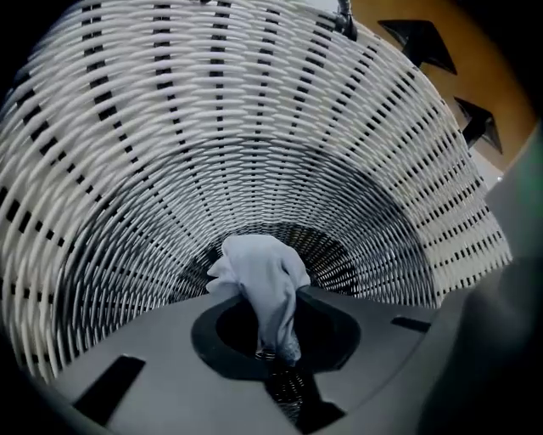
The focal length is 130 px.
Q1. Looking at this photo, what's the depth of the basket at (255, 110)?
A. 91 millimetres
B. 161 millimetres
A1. A.

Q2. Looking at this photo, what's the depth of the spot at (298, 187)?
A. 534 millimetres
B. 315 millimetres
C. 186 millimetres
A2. C.

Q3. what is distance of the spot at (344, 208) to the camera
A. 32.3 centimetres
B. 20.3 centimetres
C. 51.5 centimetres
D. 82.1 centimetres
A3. B.

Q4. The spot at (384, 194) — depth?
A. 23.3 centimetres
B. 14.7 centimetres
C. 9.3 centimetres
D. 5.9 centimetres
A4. B.

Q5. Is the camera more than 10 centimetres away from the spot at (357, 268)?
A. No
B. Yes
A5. B.

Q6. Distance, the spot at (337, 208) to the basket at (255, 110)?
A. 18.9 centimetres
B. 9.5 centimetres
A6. A.

